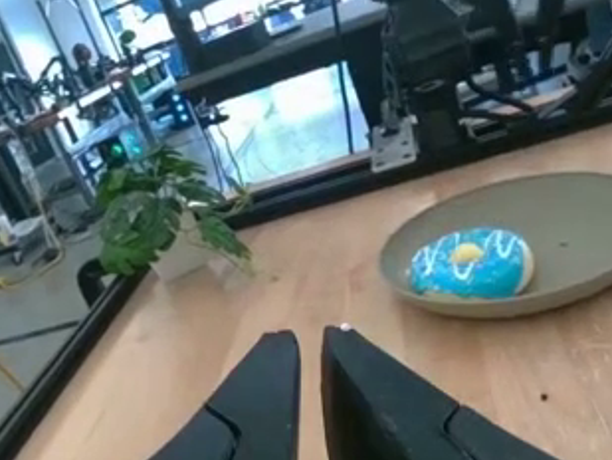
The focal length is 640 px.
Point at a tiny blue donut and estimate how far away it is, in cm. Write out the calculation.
Pixel: (472, 264)
Endpoints: (412, 263), (531, 263)
Span in pixels = 531 - 412 = 119 px
Real span ≈ 8.0 cm
Distance = focal length * real span / span in pixels = 640 * 8.0 / 119 = 43.0 cm
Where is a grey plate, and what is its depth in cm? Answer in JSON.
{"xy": [587, 217], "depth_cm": 46.9}
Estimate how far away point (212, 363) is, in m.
0.495
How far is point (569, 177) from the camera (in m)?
0.504
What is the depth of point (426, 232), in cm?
53.0
